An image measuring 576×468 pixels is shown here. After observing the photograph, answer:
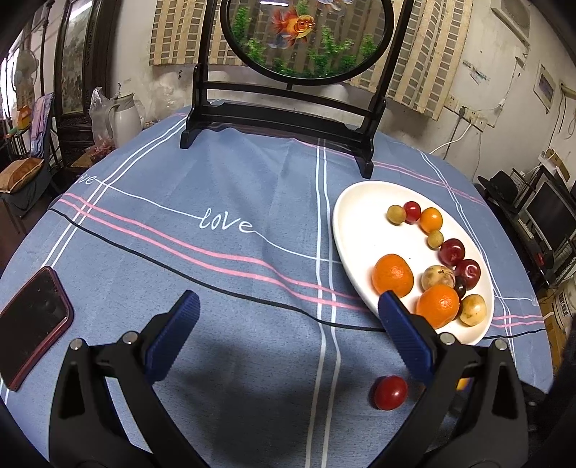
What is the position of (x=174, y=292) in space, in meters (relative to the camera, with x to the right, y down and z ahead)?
(-0.098, 0.055, 0.168)

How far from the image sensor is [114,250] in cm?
17.6

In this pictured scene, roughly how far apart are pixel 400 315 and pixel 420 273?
183 millimetres

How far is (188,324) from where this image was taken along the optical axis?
0.09 metres

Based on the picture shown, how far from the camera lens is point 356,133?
1.304 ft

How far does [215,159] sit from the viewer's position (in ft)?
1.06

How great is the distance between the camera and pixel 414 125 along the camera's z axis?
90.9 centimetres

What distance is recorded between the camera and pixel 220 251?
207mm

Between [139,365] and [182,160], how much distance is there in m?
0.32

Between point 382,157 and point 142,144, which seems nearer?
point 142,144

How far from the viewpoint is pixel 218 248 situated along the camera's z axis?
0.21 meters

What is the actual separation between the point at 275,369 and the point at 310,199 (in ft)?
0.69

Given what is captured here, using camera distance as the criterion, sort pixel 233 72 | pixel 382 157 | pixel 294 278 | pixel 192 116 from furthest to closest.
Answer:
pixel 233 72 → pixel 382 157 → pixel 192 116 → pixel 294 278

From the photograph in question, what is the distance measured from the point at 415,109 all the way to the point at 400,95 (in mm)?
125

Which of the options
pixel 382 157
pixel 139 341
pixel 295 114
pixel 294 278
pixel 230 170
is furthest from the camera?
pixel 382 157

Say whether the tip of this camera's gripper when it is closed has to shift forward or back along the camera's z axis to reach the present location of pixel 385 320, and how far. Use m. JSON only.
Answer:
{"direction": "back", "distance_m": 0.032}

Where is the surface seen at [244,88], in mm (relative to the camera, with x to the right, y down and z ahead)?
(-80, -258, 343)

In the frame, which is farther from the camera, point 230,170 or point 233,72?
point 233,72

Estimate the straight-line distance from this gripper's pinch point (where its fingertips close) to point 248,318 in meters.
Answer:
0.06

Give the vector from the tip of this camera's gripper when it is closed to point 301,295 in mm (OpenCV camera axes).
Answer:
(12, 25, 61)

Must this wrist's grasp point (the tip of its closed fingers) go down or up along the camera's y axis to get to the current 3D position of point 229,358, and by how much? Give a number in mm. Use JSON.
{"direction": "down", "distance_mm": 63}

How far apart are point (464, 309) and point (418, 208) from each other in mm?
161

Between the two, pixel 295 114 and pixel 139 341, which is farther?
pixel 295 114

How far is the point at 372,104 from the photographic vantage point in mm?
366

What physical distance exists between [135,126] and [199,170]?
68.2 centimetres

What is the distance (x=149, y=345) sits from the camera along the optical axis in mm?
60

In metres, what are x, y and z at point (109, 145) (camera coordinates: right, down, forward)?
(-0.730, -0.339, 0.639)
